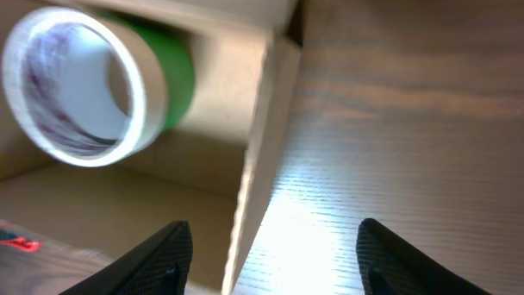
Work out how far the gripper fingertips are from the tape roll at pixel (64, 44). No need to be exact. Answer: I'd put it at 0.19 metres.
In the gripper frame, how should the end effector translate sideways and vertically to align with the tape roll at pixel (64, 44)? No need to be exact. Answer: Shift 0.14 metres to the left and 0.05 metres up.
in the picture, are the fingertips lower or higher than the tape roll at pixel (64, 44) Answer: In the picture, the fingertips appear lower than the tape roll at pixel (64, 44).
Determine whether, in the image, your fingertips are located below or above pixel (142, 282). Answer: The fingertips appear above pixel (142, 282) in the image.
